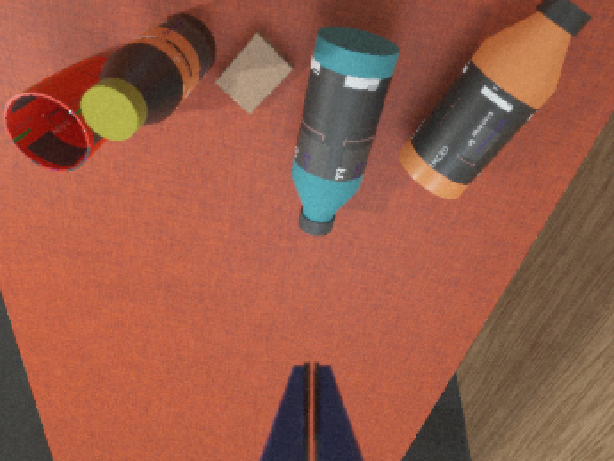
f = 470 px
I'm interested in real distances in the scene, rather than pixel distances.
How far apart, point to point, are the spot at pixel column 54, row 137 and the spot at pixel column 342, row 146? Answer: approx. 21 centimeters
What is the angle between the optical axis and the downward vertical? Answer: approx. 37°
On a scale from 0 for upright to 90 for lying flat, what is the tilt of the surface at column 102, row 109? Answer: approx. 90°
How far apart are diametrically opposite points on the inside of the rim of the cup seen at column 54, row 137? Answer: approx. 5 centimeters
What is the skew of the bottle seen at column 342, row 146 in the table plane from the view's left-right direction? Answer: approx. 80°
